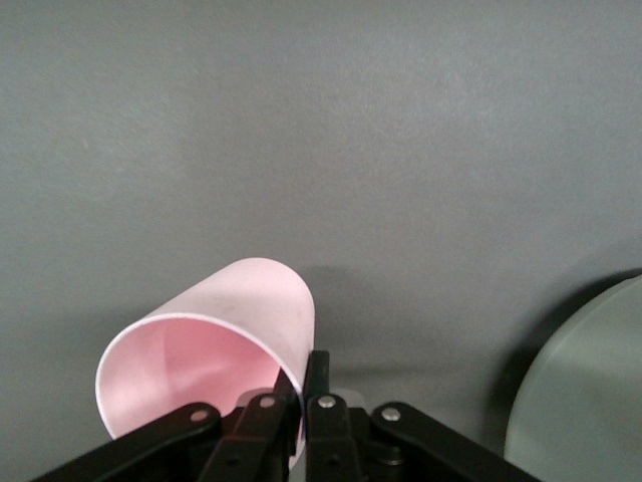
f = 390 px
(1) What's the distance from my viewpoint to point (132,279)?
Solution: approx. 25.0 cm
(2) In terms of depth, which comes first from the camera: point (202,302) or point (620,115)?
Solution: point (202,302)
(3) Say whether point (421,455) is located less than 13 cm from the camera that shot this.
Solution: yes
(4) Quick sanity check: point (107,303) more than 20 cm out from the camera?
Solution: yes
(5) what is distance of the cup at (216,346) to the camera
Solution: approx. 21.9 cm
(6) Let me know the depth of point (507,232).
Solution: approx. 24.8 cm
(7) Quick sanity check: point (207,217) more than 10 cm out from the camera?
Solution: yes
